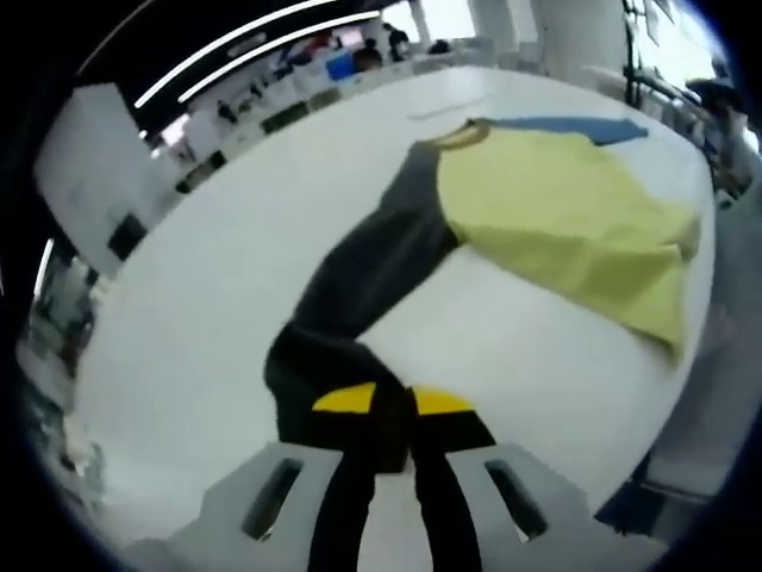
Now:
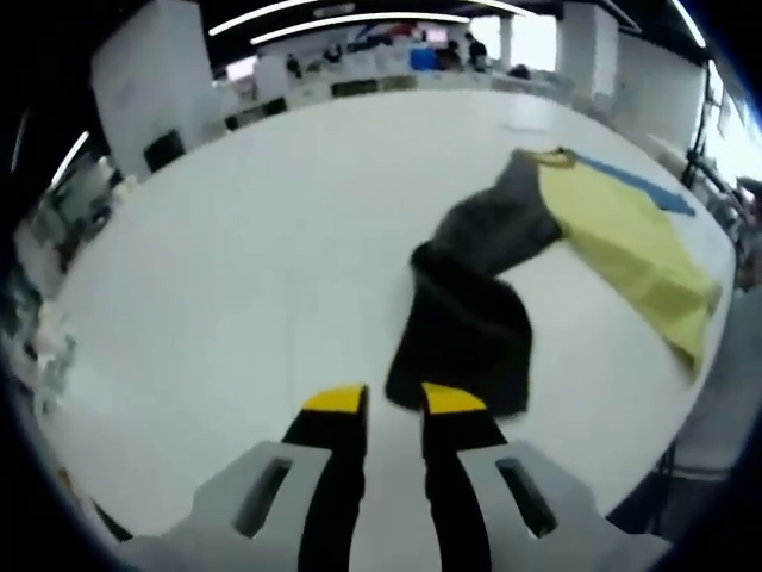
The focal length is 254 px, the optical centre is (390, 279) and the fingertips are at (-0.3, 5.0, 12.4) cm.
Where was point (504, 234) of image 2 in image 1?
[388, 263]
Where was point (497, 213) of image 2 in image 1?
[387, 235]
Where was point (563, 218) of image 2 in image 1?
[457, 219]
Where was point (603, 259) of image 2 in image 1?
[516, 253]
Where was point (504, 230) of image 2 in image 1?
[390, 257]
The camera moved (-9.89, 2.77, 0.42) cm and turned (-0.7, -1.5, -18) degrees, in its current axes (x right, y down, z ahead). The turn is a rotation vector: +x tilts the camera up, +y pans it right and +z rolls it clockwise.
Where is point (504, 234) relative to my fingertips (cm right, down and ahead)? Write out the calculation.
Match in image 1: (388, 263)
Lens distortion: too large to triangulate
Depth ≈ 21.6 cm
Right of the camera ≈ 10.5 cm
Down from the camera ≈ -4.2 cm
Offset = (right, down, depth) - fingertips = (10.5, -4.2, 21.6) - (-0.3, 5.0, 12.4) = (10.8, -9.2, 9.2) cm
Between the fingers? no
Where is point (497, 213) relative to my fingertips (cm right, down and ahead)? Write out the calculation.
Match in image 1: (387, 235)
Lens distortion: too large to triangulate
Depth ≈ 23.5 cm
Right of the camera ≈ 10.7 cm
Down from the camera ≈ -6.6 cm
Offset = (right, down, depth) - fingertips = (10.7, -6.6, 23.5) - (-0.3, 5.0, 12.4) = (11.0, -11.6, 11.1) cm
Between the fingers? no
